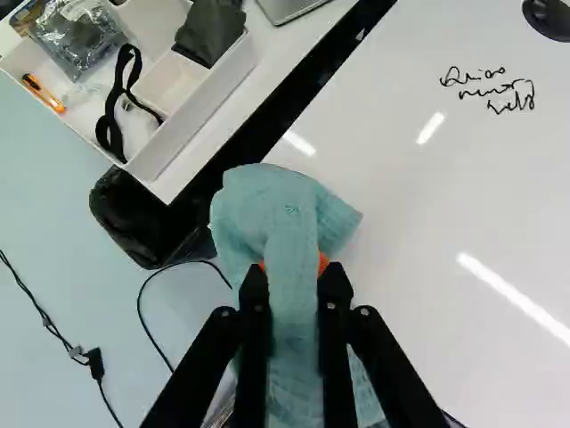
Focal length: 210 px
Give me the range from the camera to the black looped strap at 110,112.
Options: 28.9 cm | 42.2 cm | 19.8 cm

28.9 cm

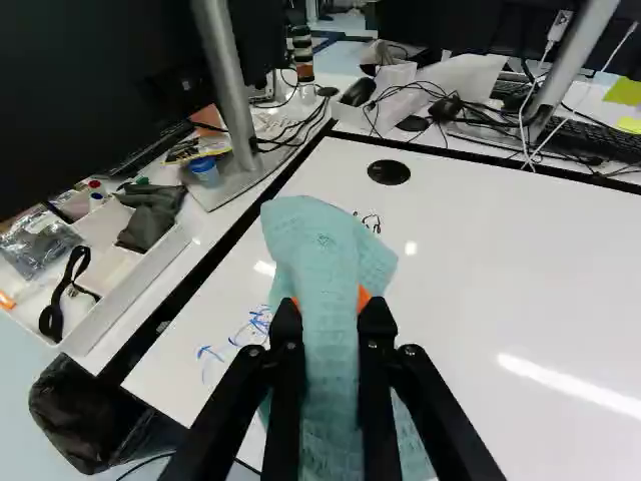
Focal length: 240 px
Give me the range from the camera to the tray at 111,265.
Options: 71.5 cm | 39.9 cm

39.9 cm

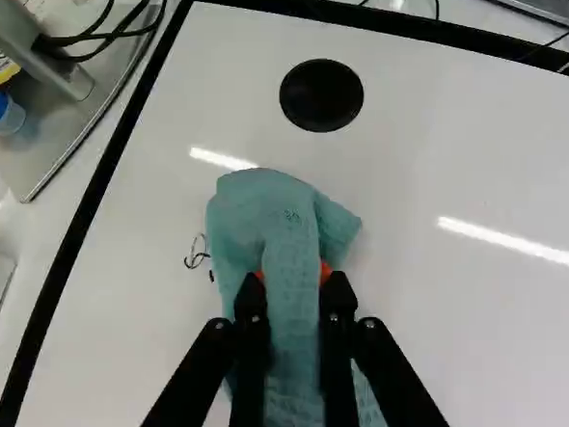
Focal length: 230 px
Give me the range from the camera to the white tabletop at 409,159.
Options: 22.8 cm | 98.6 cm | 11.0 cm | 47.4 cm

22.8 cm

